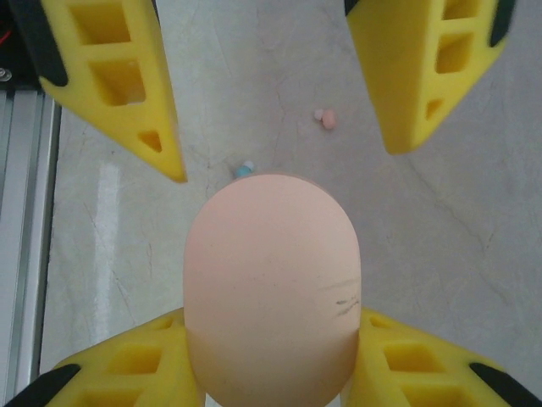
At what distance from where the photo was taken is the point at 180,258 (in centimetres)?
32.0

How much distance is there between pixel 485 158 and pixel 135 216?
38.6cm

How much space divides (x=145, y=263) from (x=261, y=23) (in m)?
0.300

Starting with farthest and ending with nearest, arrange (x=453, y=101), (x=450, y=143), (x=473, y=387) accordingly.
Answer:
1. (x=450, y=143)
2. (x=453, y=101)
3. (x=473, y=387)

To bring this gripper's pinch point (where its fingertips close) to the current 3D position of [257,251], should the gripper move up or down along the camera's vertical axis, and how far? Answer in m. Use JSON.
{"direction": "up", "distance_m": 0.025}

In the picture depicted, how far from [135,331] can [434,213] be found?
1.145ft

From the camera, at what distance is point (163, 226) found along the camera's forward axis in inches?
12.81

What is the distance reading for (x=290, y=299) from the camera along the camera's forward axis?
0.073 m

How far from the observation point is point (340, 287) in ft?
0.239

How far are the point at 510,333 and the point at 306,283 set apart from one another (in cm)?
36.7

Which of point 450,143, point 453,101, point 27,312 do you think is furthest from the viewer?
point 450,143

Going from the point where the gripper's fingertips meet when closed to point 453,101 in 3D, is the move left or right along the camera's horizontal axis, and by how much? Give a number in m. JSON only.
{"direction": "right", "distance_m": 0.052}

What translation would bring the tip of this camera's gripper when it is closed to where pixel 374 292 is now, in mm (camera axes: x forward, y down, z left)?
(236, 52, -105)

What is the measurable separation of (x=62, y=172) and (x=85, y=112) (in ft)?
0.981

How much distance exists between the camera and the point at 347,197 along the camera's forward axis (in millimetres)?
349

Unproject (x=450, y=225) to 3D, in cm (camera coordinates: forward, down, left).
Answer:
(35.2, 2.3, -19.5)

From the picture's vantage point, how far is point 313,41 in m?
0.391

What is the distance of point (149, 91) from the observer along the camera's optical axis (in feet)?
0.257

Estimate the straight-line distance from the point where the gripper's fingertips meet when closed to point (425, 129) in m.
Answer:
0.073

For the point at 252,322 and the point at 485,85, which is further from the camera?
the point at 485,85

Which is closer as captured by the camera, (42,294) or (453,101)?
(453,101)

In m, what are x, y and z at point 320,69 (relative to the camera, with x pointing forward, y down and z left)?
(0.383, -0.155, -0.062)

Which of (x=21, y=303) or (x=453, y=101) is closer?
(x=453, y=101)

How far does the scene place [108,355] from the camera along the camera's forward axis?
0.066 m

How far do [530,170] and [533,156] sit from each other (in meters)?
0.020

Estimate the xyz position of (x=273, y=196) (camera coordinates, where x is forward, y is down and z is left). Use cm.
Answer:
(7.2, -0.2, -0.1)

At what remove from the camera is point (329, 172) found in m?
0.354
